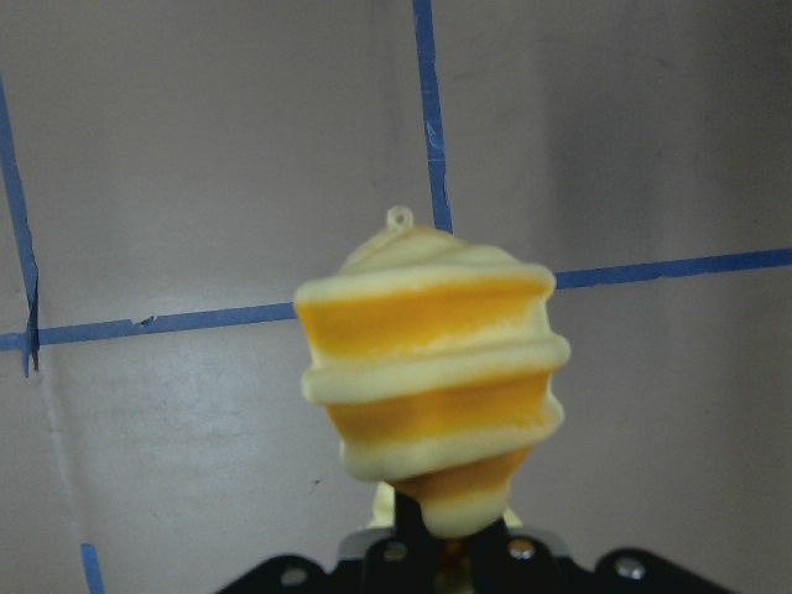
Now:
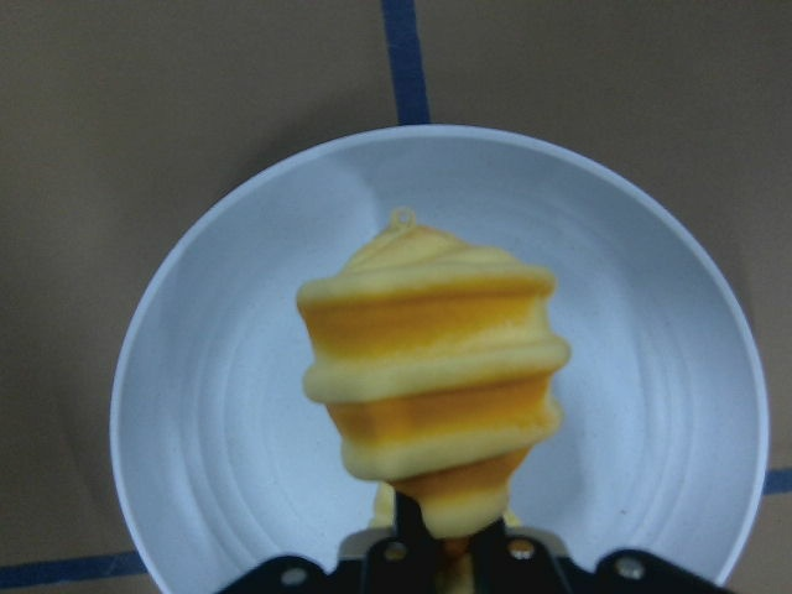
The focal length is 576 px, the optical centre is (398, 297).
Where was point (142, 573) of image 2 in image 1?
out of view
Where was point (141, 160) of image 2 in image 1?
out of view
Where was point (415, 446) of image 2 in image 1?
moved
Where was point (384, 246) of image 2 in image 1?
moved
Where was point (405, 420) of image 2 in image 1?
moved
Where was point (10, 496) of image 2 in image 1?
out of view
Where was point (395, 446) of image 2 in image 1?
moved
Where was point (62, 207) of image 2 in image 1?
out of view
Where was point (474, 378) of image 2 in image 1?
moved
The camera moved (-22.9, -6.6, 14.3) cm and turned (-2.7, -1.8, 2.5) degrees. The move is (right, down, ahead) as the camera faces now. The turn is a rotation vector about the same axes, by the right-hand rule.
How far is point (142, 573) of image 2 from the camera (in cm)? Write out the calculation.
Same point in image 1: out of view, so can't triangulate
Estimated depth ≈ 22.2 cm
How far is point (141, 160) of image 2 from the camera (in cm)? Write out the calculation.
Same point in image 1: out of view, so can't triangulate
Estimated depth ≈ 18.7 cm
